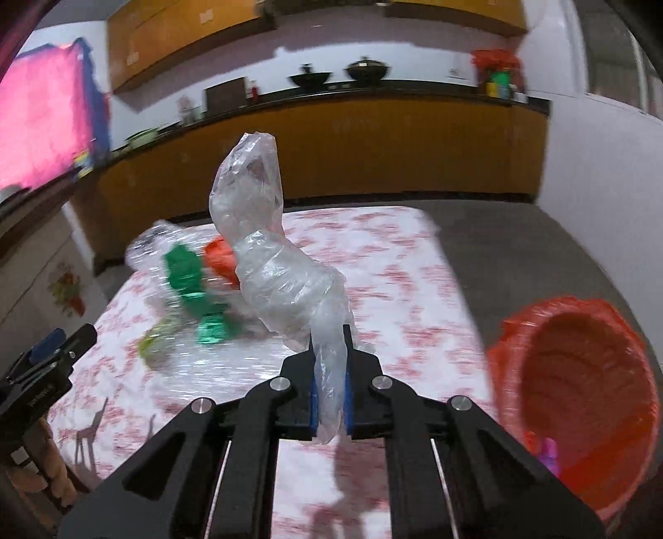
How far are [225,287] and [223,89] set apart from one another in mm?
2237

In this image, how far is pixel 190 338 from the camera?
0.779 feet

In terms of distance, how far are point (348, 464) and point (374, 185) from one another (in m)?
1.65

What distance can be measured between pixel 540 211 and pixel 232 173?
2.16m

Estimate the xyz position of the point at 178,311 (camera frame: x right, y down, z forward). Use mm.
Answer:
(-175, 47, 254)

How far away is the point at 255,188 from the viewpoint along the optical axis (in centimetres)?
12.6

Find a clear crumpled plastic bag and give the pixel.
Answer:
[274, 265]

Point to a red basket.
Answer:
(580, 398)

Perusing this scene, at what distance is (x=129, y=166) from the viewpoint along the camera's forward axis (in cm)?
130.7

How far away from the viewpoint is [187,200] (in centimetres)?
174.2

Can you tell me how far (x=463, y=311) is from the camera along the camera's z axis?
0.25 meters

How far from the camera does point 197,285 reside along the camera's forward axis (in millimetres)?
233

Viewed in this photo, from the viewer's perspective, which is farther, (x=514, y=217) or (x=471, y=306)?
(x=514, y=217)

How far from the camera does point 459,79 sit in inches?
57.41

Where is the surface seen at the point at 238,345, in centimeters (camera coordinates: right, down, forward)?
(-9.8, 7.9, 25.0)

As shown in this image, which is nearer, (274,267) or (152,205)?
(274,267)

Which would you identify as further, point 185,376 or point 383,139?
point 383,139

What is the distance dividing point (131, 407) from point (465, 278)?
3.818 feet

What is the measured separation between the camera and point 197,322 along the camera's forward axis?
24.6cm
